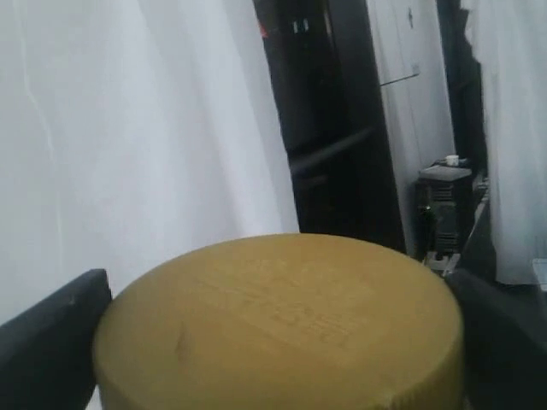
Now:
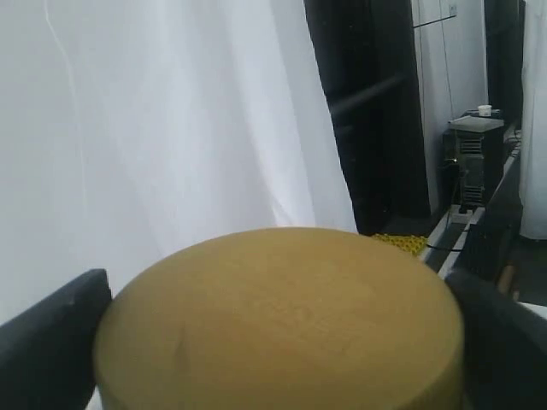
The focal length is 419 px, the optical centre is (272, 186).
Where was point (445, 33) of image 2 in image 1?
[410, 90]
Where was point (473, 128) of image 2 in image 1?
[443, 177]
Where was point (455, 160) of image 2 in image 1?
[428, 207]
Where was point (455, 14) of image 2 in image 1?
[418, 73]
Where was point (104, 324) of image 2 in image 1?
on the gripper
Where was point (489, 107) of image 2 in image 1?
[456, 157]
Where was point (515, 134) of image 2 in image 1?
[484, 181]
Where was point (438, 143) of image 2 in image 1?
[411, 192]
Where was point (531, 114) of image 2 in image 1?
[495, 162]
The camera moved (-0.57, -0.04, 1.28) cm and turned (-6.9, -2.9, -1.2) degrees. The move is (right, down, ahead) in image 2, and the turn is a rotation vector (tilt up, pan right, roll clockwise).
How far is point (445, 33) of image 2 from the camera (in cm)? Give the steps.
Same point in image 1: (410, 90)
Lens distortion: small
Corrected for the turn = (410, 90) rotated by (6.9, 2.9, 1.2) degrees = (442, 36)
Shift in x = 442 - 445 = -3 px, too small to triangulate
Estimated depth ~ 231.0 cm
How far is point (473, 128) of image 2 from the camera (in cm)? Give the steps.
Same point in image 1: (443, 177)
Lens distortion: small
Corrected for the turn = (443, 177) rotated by (6.9, 2.9, 1.2) degrees = (471, 129)
Shift in x = 471 - 473 = -2 px, too small to triangulate
Estimated depth ~ 220.7 cm
